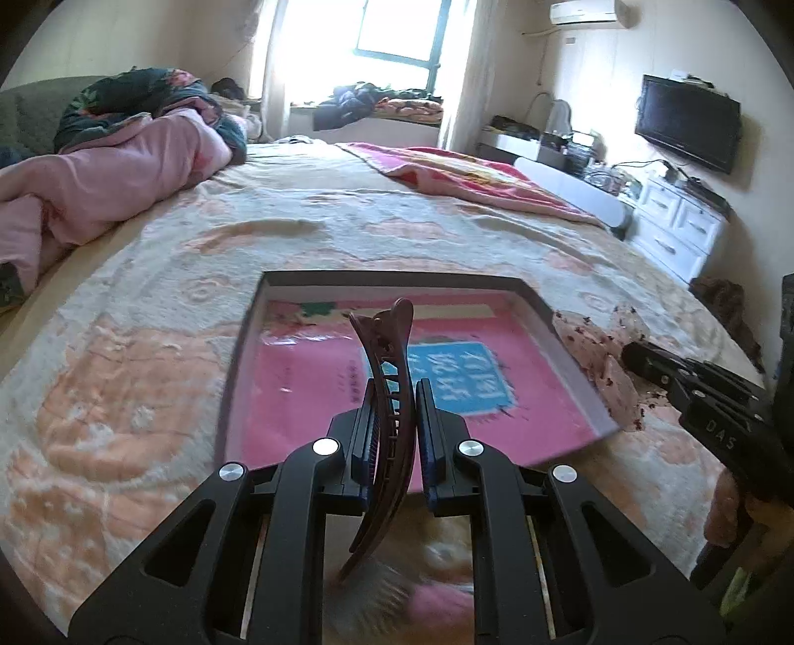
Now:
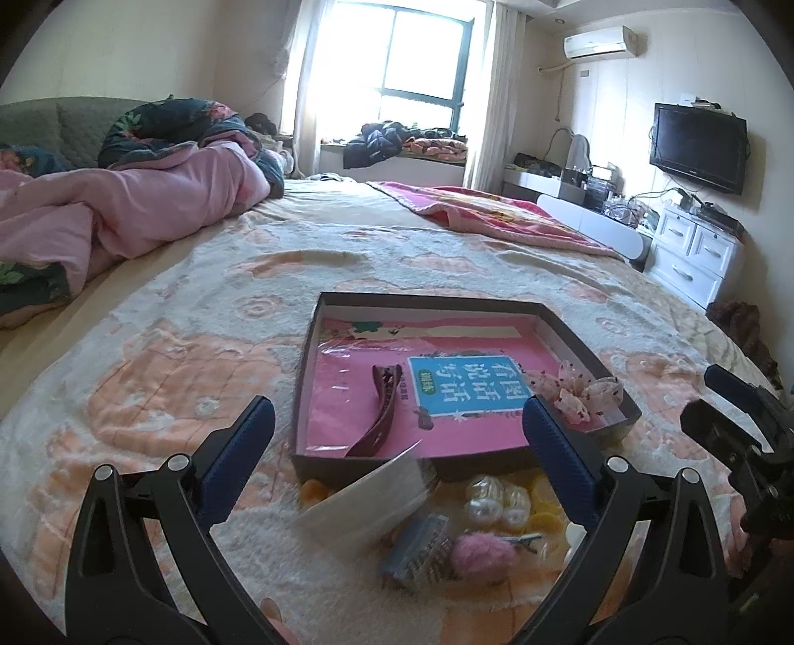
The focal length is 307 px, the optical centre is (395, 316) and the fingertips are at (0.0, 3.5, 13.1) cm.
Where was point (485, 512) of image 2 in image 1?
[445, 557]
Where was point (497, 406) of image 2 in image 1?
[466, 408]
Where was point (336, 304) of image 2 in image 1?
[283, 285]
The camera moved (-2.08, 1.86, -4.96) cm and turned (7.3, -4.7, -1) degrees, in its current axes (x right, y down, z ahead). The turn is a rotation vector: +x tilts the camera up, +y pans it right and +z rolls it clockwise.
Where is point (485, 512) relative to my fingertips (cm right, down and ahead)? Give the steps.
Same point in image 1: (445, 557)
Lens distortion: too large to triangulate
Depth by eye ≈ 14.7 cm
Right of the camera ≈ 5.2 cm
Down from the camera ≈ 11.5 cm
From the fingertips = (right, down, depth) − fingertips = (5.2, 11.5, 14.7) − (0.0, 3.5, 13.1) = (5.2, 8.0, 1.6) cm
Is that point where the fingertips would close? no
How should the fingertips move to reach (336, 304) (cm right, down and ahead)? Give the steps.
Same point in image 1: (283, 285)
Lens distortion: too large to triangulate
Depth by eye ≈ 35.7 cm
Right of the camera ≈ -7.0 cm
Down from the camera ≈ -1.3 cm
From the fingertips = (right, down, depth) − fingertips = (-7.0, -1.3, 35.7) − (0.0, 3.5, 13.1) = (-7.0, -4.8, 22.6) cm
Is that point where the fingertips would close? no
